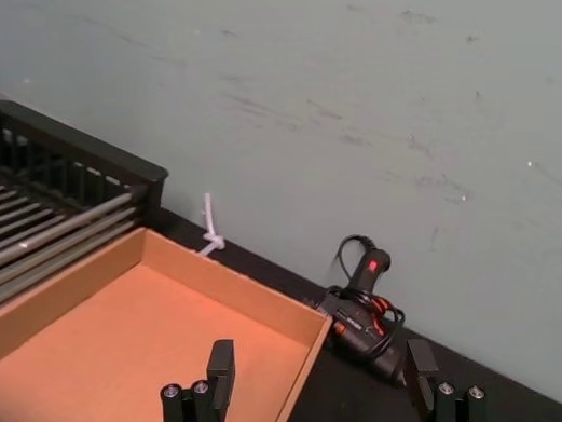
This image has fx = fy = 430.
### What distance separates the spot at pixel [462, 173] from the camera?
Approximately 15.1 in

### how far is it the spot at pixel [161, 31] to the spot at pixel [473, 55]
Approximately 12.4 in

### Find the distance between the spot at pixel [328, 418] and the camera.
Approximately 12.6 in

